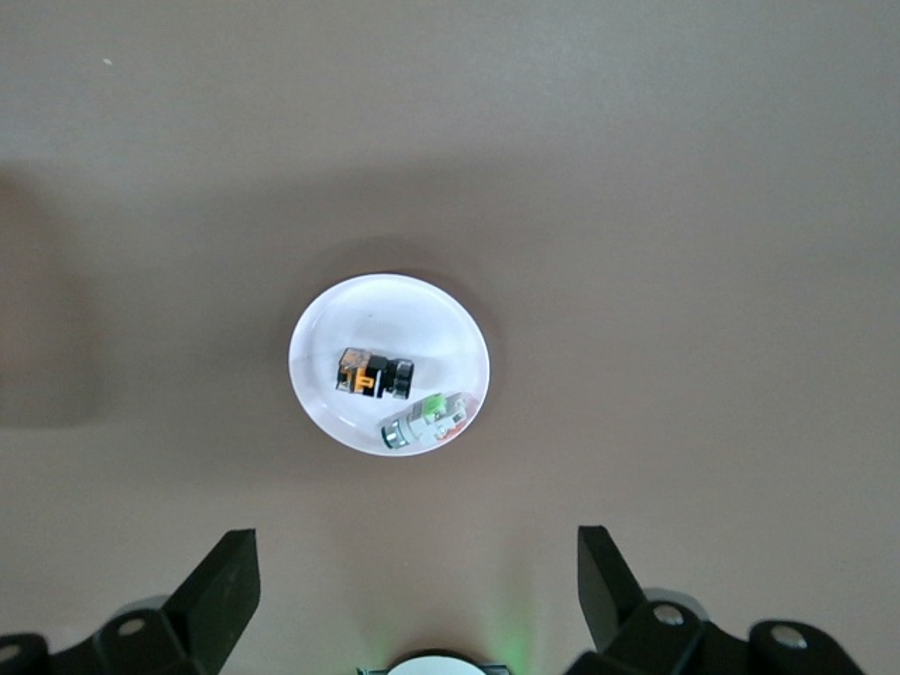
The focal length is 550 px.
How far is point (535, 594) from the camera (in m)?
0.622
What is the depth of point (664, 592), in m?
0.616
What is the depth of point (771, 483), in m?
0.554
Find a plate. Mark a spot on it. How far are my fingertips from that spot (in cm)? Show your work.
Where the fingertips would meet: pixel (417, 537), depth ≈ 16.4 cm
Plate: pixel (395, 317), depth ≈ 49.6 cm
Ahead = object depth - fingertip depth = 49.6 - 16.4 = 33.2 cm
Right of the fingertips ≈ -4.1 cm
Down from the fingertips ≈ -8.0 cm
Straight-line distance = sqrt(ahead^2 + right^2 + down^2) = sqrt(33.2^2 + (-4.1)^2 + (-8.0)^2) = 34.4 cm
